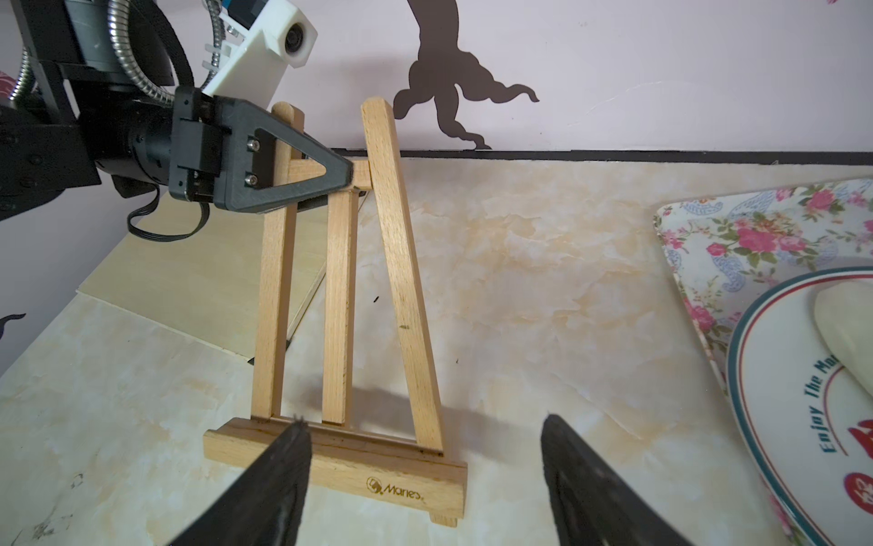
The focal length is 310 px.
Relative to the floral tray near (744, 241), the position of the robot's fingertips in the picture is lower.
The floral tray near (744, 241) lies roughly 34 cm from the fingertips.
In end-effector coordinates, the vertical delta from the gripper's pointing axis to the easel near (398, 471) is 10 cm down.
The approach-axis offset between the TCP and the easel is 5 cm.
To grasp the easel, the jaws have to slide left.
